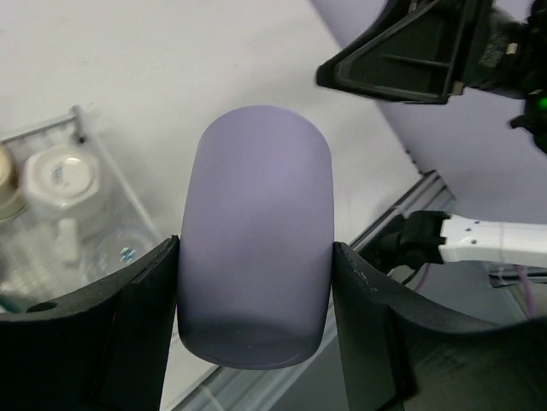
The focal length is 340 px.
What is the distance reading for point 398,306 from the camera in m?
0.08

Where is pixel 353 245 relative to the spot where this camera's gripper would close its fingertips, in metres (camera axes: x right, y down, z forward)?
(0.162, 0.055, 0.497)

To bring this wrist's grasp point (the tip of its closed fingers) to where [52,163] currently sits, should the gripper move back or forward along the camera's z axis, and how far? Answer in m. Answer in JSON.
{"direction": "forward", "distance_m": 0.155}

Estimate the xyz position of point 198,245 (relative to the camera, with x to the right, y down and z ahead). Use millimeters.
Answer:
(-27, 14, 124)

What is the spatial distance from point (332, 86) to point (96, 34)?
454mm

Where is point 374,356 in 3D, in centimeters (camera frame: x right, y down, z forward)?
(2.6, 3.7, 8.3)

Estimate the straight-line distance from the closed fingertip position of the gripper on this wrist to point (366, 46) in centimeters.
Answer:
16.4

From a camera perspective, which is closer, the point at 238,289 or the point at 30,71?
the point at 238,289

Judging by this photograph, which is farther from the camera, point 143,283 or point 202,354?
point 202,354

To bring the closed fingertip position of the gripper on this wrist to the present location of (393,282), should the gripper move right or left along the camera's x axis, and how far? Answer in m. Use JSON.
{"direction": "right", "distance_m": 0.041}

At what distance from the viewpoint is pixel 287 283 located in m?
0.11

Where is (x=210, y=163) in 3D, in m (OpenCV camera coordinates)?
(-0.026, -0.019, 0.144)

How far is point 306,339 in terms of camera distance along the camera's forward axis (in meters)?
0.12

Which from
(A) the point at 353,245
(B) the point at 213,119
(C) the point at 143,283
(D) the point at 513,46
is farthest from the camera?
(A) the point at 353,245

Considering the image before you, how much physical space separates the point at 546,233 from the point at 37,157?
0.61 meters

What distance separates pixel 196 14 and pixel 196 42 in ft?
0.20

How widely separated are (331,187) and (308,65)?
63.9 cm

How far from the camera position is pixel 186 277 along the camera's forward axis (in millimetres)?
121

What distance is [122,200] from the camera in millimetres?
440

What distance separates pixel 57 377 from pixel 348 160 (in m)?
0.68

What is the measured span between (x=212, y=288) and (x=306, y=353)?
44 mm

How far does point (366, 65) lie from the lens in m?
0.23

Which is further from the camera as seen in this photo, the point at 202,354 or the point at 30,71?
the point at 30,71

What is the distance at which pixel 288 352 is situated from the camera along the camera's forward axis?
0.405ft

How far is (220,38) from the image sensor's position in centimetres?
62.8

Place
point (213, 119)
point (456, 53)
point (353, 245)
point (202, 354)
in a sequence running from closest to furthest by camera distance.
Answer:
point (202, 354) → point (456, 53) → point (213, 119) → point (353, 245)

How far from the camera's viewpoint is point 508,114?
64.2 cm
